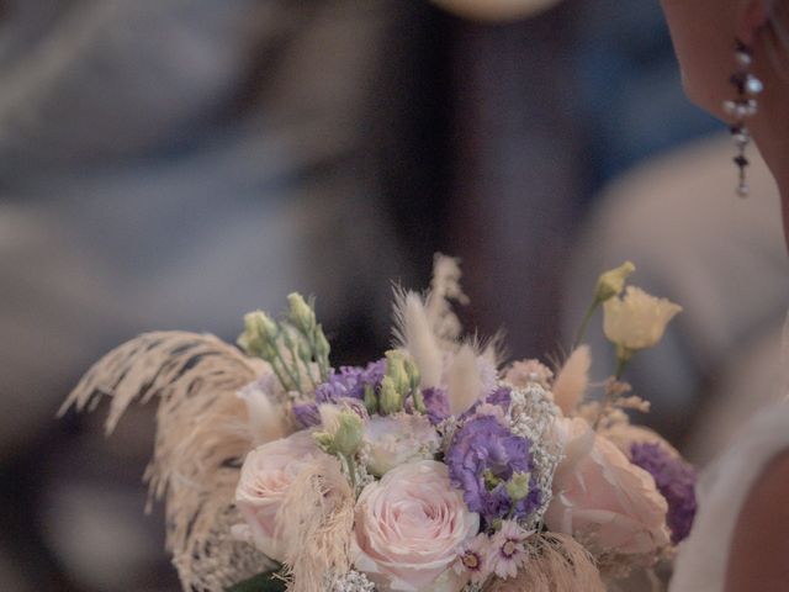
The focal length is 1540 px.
Q1. From the camera, how far is the pink rose at (604, 496)? (in m)
A1. About 0.71 m

Q2. How far off is the yellow flower at (636, 320) from whoever took this picture? (in m)
A2. About 0.75 m

Q3. Depth estimate for the dangling earring at (742, 110), please. (in m)
A3. About 0.66 m

Q4. How much distance separates the camera from the feathery dried grass at (572, 380)? (in m)
A4. About 0.75 m

Q5. What's the distance from my viewpoint to the purple lisianthus flower at (491, 469)? (in m)
A5. About 0.68 m

